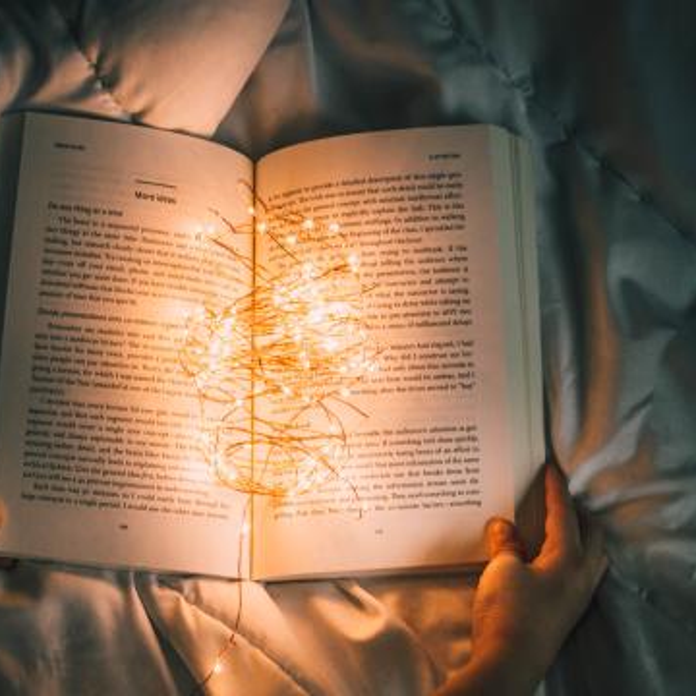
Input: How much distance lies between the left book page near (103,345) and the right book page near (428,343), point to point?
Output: Approximately 15.5cm.
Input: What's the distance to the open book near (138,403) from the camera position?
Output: The open book near (138,403) sits about 70.1cm away.
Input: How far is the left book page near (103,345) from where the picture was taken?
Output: Close to 70.3cm.
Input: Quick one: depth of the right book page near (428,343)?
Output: Maybe 70.4cm.
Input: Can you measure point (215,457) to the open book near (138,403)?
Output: Looks like 4.5cm.
